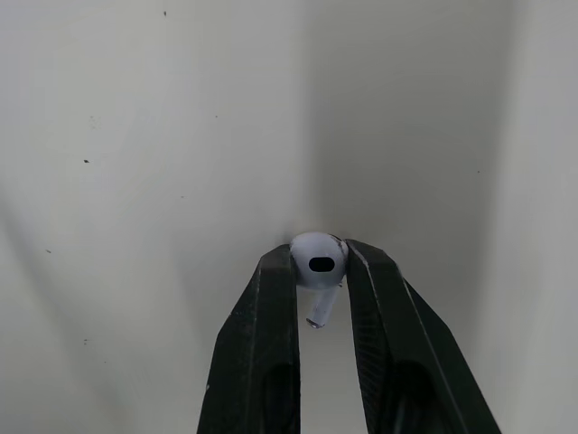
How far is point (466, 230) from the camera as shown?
0.11 meters

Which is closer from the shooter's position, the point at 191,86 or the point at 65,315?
the point at 191,86

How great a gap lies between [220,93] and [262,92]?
10 mm

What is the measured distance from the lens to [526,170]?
100mm

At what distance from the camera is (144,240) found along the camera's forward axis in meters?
0.10

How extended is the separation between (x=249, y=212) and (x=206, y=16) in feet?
0.16

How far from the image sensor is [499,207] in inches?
4.09

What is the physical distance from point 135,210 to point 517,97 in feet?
0.36

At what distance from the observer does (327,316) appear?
0.352ft

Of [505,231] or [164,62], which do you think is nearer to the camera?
[164,62]

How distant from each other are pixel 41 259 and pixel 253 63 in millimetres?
88

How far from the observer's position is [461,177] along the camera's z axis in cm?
10.0

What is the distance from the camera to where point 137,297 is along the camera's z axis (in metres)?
0.11

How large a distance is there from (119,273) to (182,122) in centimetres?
5.2

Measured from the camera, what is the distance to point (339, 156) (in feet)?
0.32

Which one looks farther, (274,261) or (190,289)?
(190,289)

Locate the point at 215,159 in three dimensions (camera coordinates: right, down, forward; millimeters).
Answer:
(-20, -16, 95)

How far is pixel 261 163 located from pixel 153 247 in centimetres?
4.1

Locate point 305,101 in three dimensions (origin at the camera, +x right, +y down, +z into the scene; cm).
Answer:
(0.4, -3.0, 9.0)

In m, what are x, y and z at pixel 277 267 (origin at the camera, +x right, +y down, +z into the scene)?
(-0.003, 0.011, 0.079)

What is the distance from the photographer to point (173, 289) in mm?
111
